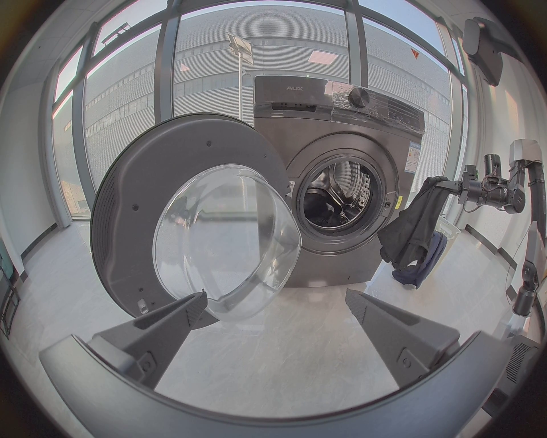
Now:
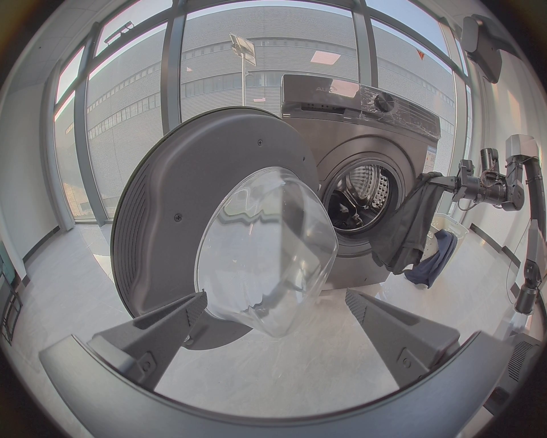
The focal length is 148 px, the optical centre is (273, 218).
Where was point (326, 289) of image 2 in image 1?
[308, 286]
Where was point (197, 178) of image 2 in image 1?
[151, 176]
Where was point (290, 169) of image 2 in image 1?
[247, 166]
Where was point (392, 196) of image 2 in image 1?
[374, 193]
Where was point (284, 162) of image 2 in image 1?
[240, 160]
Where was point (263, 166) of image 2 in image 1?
[216, 165]
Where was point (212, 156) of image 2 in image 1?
[164, 158]
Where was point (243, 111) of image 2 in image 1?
[196, 117]
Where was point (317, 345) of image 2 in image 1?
[295, 341]
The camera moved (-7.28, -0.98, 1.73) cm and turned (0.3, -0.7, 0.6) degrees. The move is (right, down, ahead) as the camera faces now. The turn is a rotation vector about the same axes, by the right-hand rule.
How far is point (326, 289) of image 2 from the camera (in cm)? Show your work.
Match in image 1: (308, 286)
Lens distortion: too large to triangulate
Estimated depth: about 66.7 cm
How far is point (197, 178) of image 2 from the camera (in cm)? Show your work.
Match in image 1: (151, 176)
Lens distortion: too large to triangulate
Estimated depth: about 12.6 cm
